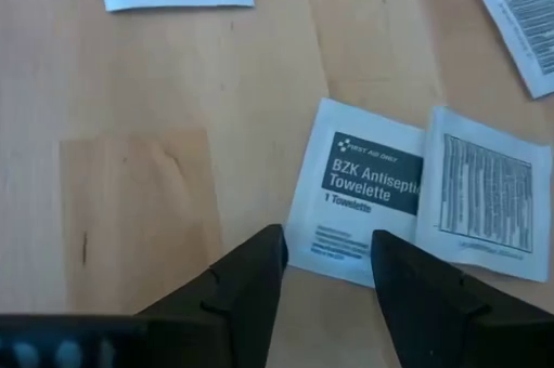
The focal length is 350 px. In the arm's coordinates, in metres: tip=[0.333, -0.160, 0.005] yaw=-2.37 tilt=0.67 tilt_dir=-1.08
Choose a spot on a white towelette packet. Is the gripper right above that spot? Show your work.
White towelette packet: at (366, 196)
Spot straight below the gripper: (321, 243)
Offset right in the image ≈ 0.016 m
Offset up in the image ≈ 0.015 m
Image right, in the arm's axes = (cos(yaw), sin(yaw)) = (cos(-2.37), sin(-2.37)) = (-0.717, -0.697)
Image up, in the arm's axes = (-sin(yaw), cos(yaw)) = (0.697, -0.717)
Move = offset right * image right + offset up * image up = 0.016 * (-0.717, -0.697) + 0.015 * (0.697, -0.717) = (-0.001, -0.022) m
Goal = tip + move = (0.333, -0.160) + (-0.001, -0.022) = (0.332, -0.182) m
Distance to move = sqrt((-0.001)^2 + (-0.022)^2) = 0.022 m
Lined up (within 0.02 m)? 0.022 >= 0.02, so no
